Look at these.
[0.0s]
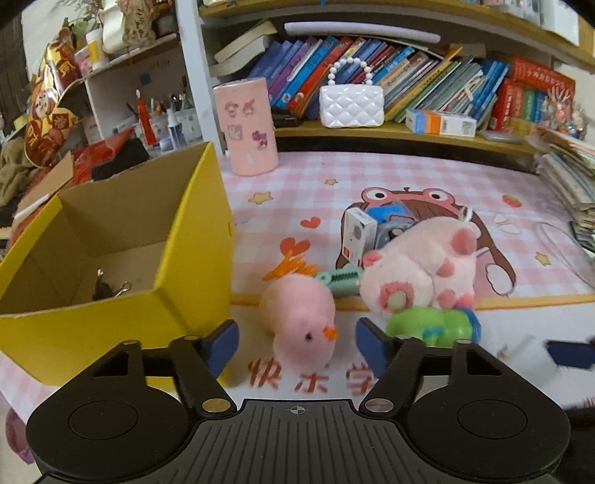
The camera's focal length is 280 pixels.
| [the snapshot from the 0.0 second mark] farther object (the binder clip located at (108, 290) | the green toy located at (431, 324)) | The binder clip. |
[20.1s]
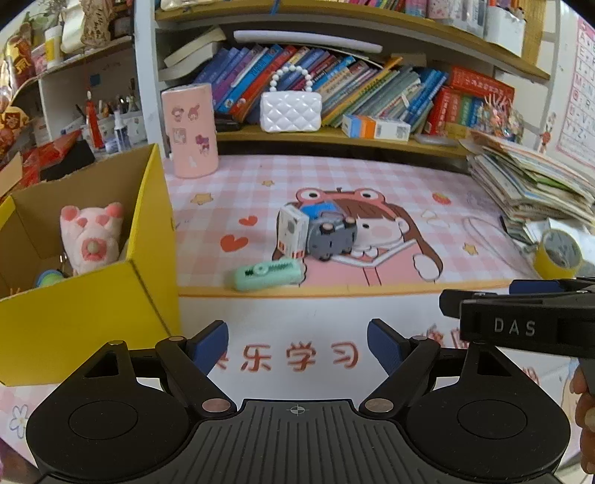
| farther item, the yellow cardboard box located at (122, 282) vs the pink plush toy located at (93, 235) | The pink plush toy. |
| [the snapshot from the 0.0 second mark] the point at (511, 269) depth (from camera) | 25 cm. |
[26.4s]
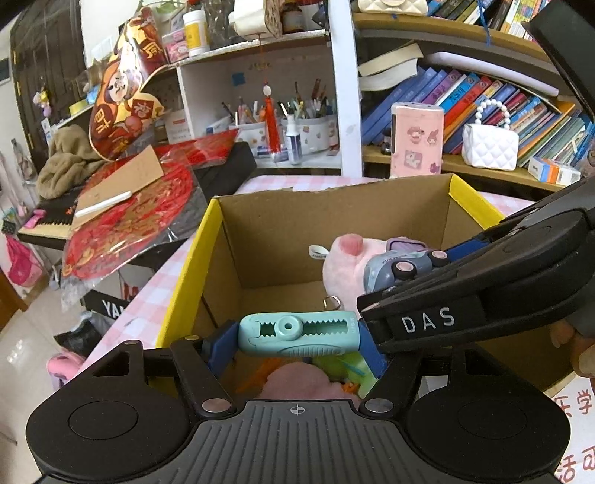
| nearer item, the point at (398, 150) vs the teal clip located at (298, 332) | The teal clip located at (298, 332). |
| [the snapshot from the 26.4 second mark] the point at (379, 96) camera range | 50 cm. |
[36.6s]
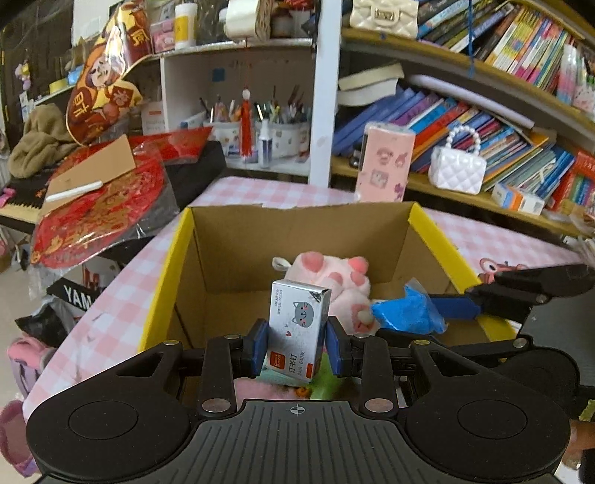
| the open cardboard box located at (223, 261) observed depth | 29 cm. |
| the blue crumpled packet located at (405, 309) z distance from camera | 18 cm. |
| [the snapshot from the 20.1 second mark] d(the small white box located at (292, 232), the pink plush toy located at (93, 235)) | 21 cm. |
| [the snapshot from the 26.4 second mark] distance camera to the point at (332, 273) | 23 cm. |
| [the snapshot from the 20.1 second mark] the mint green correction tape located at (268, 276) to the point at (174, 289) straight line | 9 cm. |
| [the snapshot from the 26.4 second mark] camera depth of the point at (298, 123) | 61 cm. |
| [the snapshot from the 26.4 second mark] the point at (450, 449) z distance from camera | 4 cm. |
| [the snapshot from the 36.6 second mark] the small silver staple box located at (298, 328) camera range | 13 cm. |
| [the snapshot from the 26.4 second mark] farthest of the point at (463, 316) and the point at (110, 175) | The point at (110, 175). |
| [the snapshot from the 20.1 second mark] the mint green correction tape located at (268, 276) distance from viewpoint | 27 cm. |
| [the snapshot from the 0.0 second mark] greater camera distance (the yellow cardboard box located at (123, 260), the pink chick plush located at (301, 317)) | The yellow cardboard box. |
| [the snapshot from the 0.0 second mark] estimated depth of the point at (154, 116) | 65 cm. |
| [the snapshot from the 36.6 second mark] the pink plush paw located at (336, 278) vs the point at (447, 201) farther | The point at (447, 201). |
